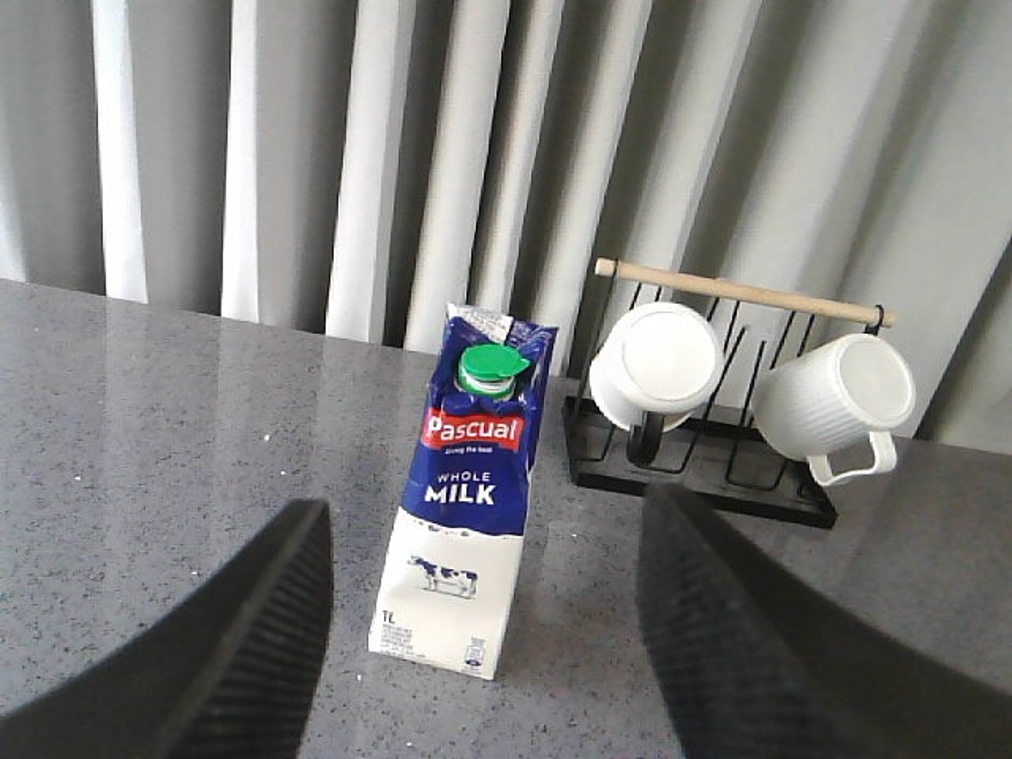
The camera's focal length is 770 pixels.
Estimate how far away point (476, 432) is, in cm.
39.1
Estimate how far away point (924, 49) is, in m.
0.699
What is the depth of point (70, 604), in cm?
45.0
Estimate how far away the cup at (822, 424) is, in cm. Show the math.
True size ≈ 11.8 cm
Edge pixels: (774, 448), (913, 380)
Size in pixels = √((913 - 774)² + (448 - 380)²) = 155 px
Depth = focal length × true size / size in pixels = 770 × 11.8 / 155 = 58.6 cm
